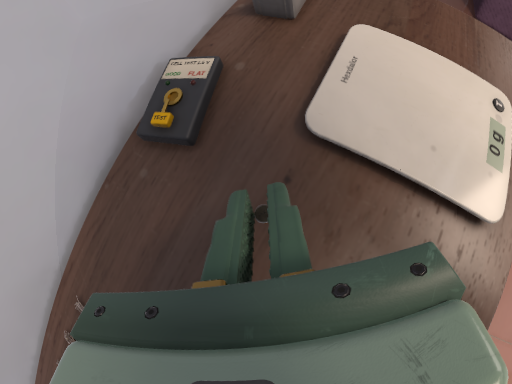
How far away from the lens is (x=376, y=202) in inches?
8.14

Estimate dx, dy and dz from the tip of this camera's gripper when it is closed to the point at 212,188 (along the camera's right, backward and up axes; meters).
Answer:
(-0.044, -0.086, 0.009)

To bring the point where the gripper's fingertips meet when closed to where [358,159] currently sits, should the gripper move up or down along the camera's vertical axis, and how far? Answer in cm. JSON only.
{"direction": "up", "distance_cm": 3.5}

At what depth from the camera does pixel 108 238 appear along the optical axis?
24.7cm

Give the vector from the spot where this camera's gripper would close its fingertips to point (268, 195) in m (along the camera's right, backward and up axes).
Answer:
(0.004, 0.018, 0.004)

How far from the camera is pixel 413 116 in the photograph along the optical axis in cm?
20.1

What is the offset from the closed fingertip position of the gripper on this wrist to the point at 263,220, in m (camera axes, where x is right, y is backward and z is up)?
(0.002, -0.001, -0.012)

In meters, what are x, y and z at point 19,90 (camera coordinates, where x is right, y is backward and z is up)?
(-0.206, -0.142, 0.088)

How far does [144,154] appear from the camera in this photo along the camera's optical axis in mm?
265

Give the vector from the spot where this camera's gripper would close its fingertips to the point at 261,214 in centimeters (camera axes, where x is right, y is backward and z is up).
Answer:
(0.1, -0.2, -0.8)

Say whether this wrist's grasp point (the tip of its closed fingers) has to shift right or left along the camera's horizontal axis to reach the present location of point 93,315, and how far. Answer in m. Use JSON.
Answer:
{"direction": "left", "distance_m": 0.054}

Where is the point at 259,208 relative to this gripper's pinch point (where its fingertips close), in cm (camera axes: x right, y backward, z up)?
(-0.1, -0.4, -0.5)

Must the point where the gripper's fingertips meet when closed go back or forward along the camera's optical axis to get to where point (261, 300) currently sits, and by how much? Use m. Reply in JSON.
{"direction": "back", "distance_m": 0.094}

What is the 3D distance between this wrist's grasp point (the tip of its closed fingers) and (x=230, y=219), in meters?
0.04

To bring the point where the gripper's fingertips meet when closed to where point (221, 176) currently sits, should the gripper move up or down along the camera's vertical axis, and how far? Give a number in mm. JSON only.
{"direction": "up", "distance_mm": 20}

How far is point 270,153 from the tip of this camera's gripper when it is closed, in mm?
94

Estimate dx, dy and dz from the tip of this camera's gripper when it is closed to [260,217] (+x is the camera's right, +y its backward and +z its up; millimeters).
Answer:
(0, -2, -10)
